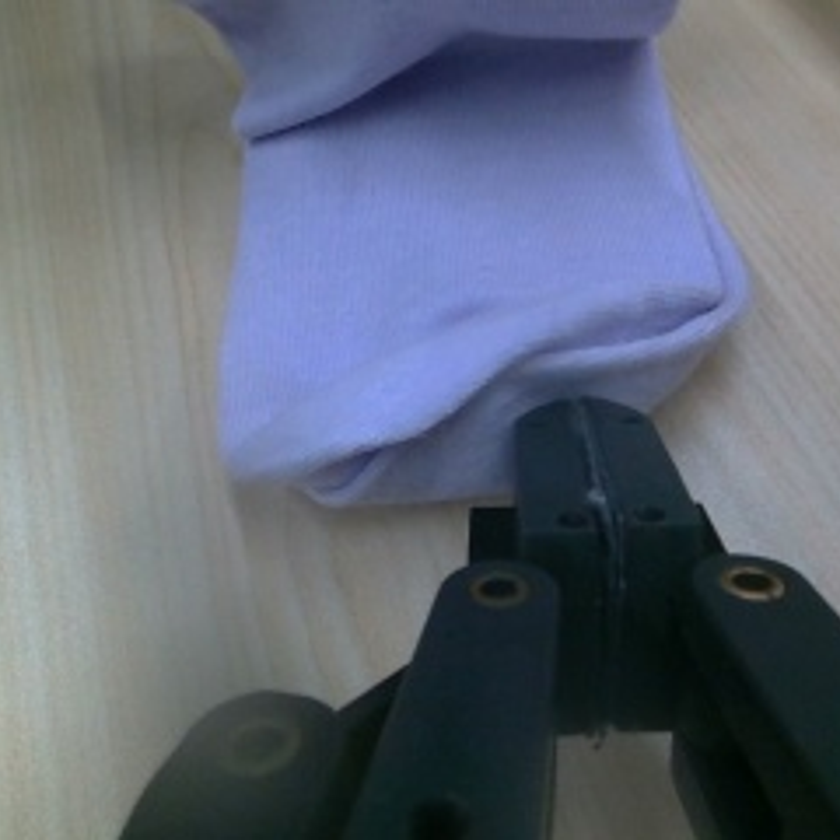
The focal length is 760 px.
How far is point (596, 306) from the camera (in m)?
0.089
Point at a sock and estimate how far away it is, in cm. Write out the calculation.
Location: (488, 271)
Edge pixels: (239, 255), (718, 228)
Size in pixels = sqrt((718 - 239)^2 + (255 - 228)^2) = 480 px
Physical size ≈ 7.2 cm
Depth = focal length * physical size / size in pixels = 760 * 7.2 / 480 = 11.4 cm
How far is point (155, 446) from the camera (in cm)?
12.5
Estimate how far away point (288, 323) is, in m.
0.104
